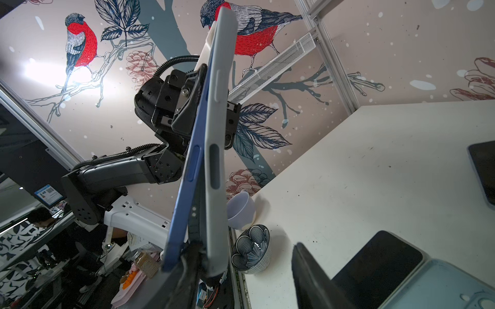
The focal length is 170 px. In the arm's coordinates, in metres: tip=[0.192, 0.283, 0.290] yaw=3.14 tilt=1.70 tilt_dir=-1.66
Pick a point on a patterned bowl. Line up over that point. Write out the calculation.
Patterned bowl: pixel (251, 252)
Going straight down, the gripper lands at: (244, 250)
Offset right in the picture: about -0.146 m (measured in the arm's xy plane; from this camera angle, the point appears right of the landing spot)
Offset up in the picture: about 0.286 m
Picture right, in the arm's axes = (cos(yaw), sin(yaw)) = (cos(3.14), sin(3.14)) = (-1.000, 0.002)
Picture up, in the arm's axes = (-sin(yaw), cos(yaw)) = (-0.002, -1.000)
Move = offset right * picture right + offset up * picture up = -0.146 * (-1.000, 0.002) + 0.286 * (-0.002, -1.000) = (0.145, -0.286) m
Goal = tip + move = (0.192, 0.283) + (0.145, -0.286) = (0.337, -0.003) m
Length of the move = sqrt(0.145^2 + (-0.286)^2) = 0.321 m
Lined up before the move (within 0.02 m)? 0.321 >= 0.02, so no
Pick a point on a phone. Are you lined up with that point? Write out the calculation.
Phone: pixel (373, 274)
Going straight down, the gripper lands at: (244, 250)
Offset right in the picture: about 0.077 m
Offset up in the picture: about 0.134 m (measured in the arm's xy plane; from this camera angle, the point appears below the landing spot)
Picture right, in the arm's axes = (cos(yaw), sin(yaw)) = (cos(3.14), sin(3.14)) = (-1.000, 0.002)
Picture up, in the arm's axes = (-sin(yaw), cos(yaw)) = (-0.002, -1.000)
Move = offset right * picture right + offset up * picture up = 0.077 * (-1.000, 0.002) + 0.134 * (-0.002, -1.000) = (-0.077, -0.134) m
Goal = tip + move = (0.192, 0.283) + (-0.077, -0.134) = (0.115, 0.149) m
Length of the move = sqrt((-0.077)^2 + (-0.134)^2) = 0.155 m
Lined up (within 0.02 m)? 0.155 >= 0.02, so no
